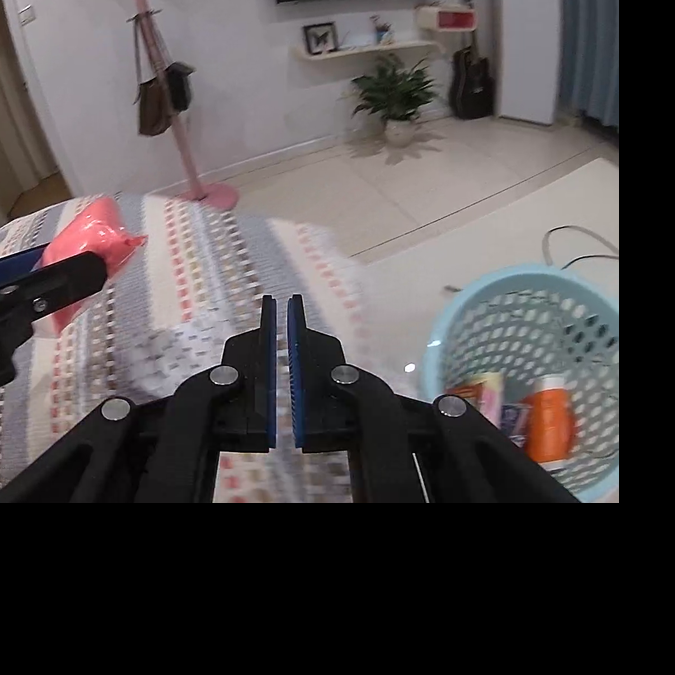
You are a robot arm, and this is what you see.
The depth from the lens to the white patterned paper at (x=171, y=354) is two hundred twenty-two millimetres.
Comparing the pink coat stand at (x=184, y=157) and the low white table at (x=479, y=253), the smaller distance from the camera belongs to the low white table.
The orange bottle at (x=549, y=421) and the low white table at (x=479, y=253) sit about four hundred seventy-seven millimetres from each other.
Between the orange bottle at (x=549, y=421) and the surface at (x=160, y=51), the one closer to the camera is the orange bottle at (x=549, y=421).
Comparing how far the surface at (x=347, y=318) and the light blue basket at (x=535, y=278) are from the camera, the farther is the light blue basket at (x=535, y=278).
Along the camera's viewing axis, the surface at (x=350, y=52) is one thousand six hundred twenty-seven millimetres out.
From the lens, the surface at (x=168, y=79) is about one thousand two hundred forty-three millimetres away.
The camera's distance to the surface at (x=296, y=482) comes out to one hundred fifty-three millimetres.
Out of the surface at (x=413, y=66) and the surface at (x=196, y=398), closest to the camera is the surface at (x=196, y=398).
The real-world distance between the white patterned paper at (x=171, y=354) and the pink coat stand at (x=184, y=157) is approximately one thousand five hundred two millimetres.
